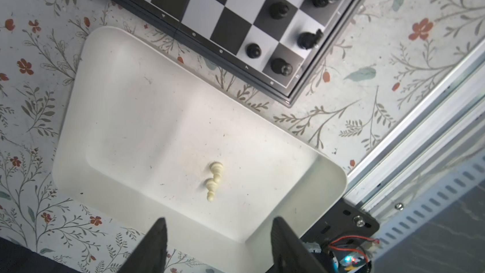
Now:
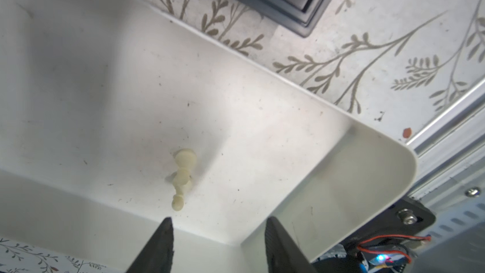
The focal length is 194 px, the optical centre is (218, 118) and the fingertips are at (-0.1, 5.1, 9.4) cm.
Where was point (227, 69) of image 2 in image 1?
[248, 118]
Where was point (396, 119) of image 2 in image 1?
[344, 153]
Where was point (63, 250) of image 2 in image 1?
[131, 224]
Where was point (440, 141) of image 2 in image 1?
[373, 170]
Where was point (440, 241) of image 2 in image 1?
[388, 247]
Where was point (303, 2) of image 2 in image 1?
[288, 93]
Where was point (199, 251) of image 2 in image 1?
[216, 242]
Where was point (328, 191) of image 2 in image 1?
[305, 198]
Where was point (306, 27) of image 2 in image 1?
[289, 104]
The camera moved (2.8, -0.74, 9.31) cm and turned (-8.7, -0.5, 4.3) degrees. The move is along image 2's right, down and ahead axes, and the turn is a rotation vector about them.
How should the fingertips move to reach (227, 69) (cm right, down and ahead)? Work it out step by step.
In image 1: (248, 118)
Lens distortion: small
Without the rotation = (248, 118) rotated by (8.7, 0.5, -4.3) degrees = (249, 86)
Disparity in x = 249 - 227 = 22 px
Pixels from centre = 249 - 218 = 31 px
Depth = (focal length · move right - pixels from centre · move ahead) / disparity = (194 · 2.8 - 31 · 9.31) / 22 = (543.2 - 288.61) / 22 = 254.59 / 22 = 11.6 cm
Right of the camera ≈ 0.5 cm
Down from the camera ≈ -2.7 cm
From the fingertips = (right, down, depth) - fingertips = (0.5, -2.7, 11.6) - (-0.1, 5.1, 9.4) = (0.6, -7.8, 2.2) cm
Between the fingers? no
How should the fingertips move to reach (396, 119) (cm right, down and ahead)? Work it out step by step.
In image 1: (344, 153)
Lens distortion: small
Without the rotation = (344, 153) rotated by (8.7, 0.5, -4.3) degrees = (346, 114)
Disparity in x = 346 - 396 = -50 px
Pixels from centre = 346 - 218 = 128 px
Depth = (focal length · move right - pixels from centre · move ahead) / disparity = (194 · 2.8 - 128 · 9.31) / (-50) = (543.2 - 1191.68) / (-50) = -648.48 / (-50) = 13.0 cm
Right of the camera = (x - centre x) · depth / focal length = (396 - 218) · 13.0 / 194 = 11.9 cm
Down from the camera = (y - centre y) · depth / focal length = (119 - 118) · 13.0 / 194 = 0.1 cm
From the fingertips = (right, down, depth) - fingertips = (11.9, 0.1, 13.0) - (-0.1, 5.1, 9.4) = (12.0, -5.0, 3.6) cm
Between the fingers? no
